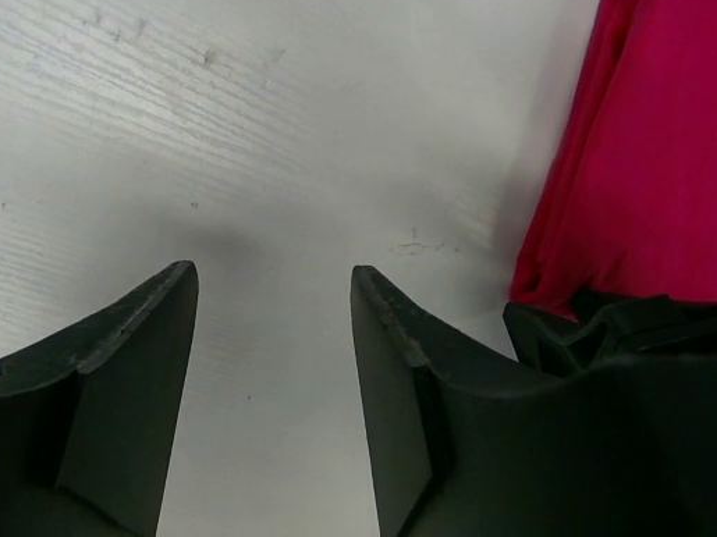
the red cloth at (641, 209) offset from fingertips along pointing direction: 9.0 cm
the red cloth lateral displacement from the jaws: 17.8 cm to the right
